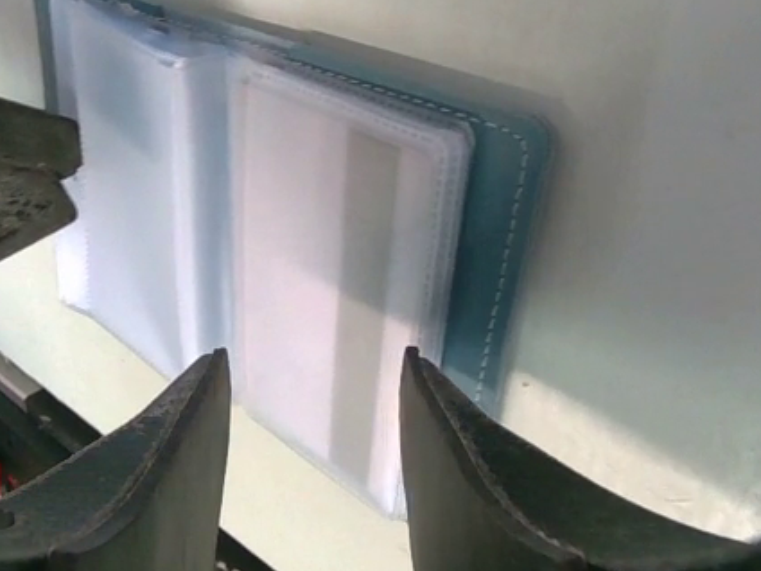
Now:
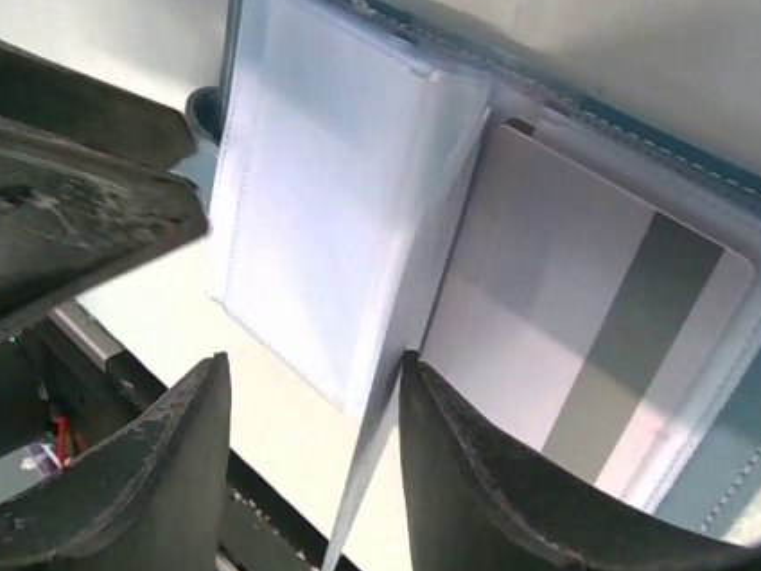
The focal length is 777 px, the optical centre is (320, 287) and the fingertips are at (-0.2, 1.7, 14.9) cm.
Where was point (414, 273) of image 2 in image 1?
[207, 246]
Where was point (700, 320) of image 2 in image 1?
[405, 226]
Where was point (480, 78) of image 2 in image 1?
[219, 53]
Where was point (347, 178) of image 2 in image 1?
[144, 172]
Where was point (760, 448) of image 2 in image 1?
[487, 338]
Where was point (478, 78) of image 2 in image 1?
[218, 53]
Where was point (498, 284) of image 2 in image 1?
[262, 235]
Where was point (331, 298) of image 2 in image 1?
[156, 288]
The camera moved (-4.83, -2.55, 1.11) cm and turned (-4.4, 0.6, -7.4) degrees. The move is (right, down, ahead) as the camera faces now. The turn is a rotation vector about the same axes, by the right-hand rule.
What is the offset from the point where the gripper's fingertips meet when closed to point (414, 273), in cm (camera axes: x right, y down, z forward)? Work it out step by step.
Same point in image 1: (207, 246)
Lens distortion: small
Without the rotation = (207, 246) rotated by (4.4, -0.6, 7.4) degrees = (208, 171)
Disparity in x = 208 − 414 = -206 px
Pixels from centre = 208 − 320 = -112 px
Depth = (focal length × move right − pixels from centre × move ahead) / disparity = (777 × (-4.83) − (-112) × 1.11) / (-206) = (-3752.91 − (-124.32)) / (-206) = -3628.59 / (-206) = 17.6 cm
Right of the camera = (x − centre x) × depth / focal length = (414 − 320) × 17.6 / 777 = 2.1 cm
Down from the camera = (y − centre y) × depth / focal length = (273 − 287) × 17.6 / 777 = -0.3 cm
Offset = (right, down, depth) − fingertips = (2.1, -0.3, 17.6) − (-0.2, 1.7, 14.9) = (2.3, -2.0, 2.7) cm
Between the fingers? no
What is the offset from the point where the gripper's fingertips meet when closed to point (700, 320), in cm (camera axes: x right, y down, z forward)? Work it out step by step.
Same point in image 1: (405, 226)
Lens distortion: small
Without the rotation = (405, 226) rotated by (4.4, -0.6, 7.4) degrees = (409, 177)
Disparity in x = 409 − 700 = -291 px
Pixels from centre = 409 − 320 = 89 px
Depth = (focal length × move right − pixels from centre × move ahead) / disparity = (777 × (-4.83) − 89 × 1.11) / (-291) = (-3752.91 − 98.79) / (-291) = -3851.7 / (-291) = 13.2 cm
Right of the camera = (x − centre x) × depth / focal length = (700 − 320) × 13.2 / 777 = 6.5 cm
Down from the camera = (y − centre y) × depth / focal length = (320 − 287) × 13.2 / 777 = 0.6 cm
Offset = (right, down, depth) − fingertips = (6.5, 0.6, 13.2) − (-0.2, 1.7, 14.9) = (6.7, -1.1, -1.7) cm
Between the fingers? no
